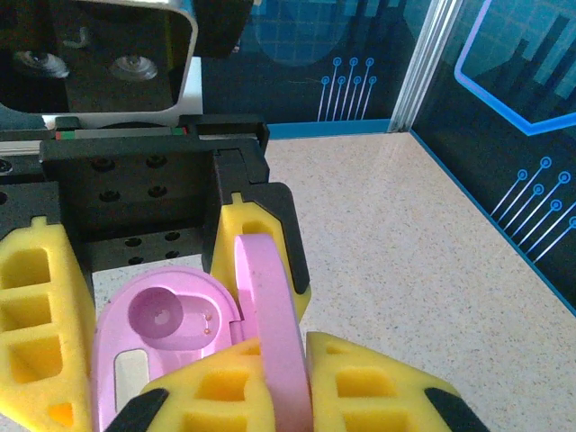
Q: how far is the surface at [45, 352] from the surface at [174, 39] in real life
A: Roughly 81 millimetres
Q: Estimate depth: the surface at [45, 352].
A: Roughly 87 millimetres
Q: Check the photo: how much farther is the surface at [157, 336] than the surface at [170, 27]?
A: Roughly 30 millimetres
